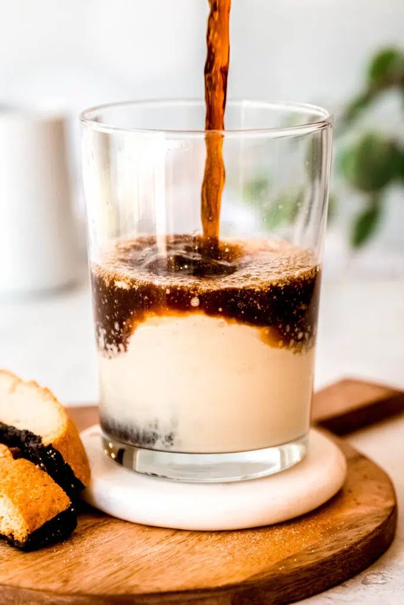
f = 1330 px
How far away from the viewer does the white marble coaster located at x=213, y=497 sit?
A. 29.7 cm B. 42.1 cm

B

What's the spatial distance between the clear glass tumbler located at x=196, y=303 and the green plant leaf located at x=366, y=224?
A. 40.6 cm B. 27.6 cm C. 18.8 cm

A

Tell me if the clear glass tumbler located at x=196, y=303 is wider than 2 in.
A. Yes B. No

A

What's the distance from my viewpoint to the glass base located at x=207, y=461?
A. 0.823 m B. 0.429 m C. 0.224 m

B

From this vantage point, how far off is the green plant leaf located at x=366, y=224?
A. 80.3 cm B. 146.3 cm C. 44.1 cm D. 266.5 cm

A

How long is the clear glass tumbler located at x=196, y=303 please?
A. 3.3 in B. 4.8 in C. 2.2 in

B

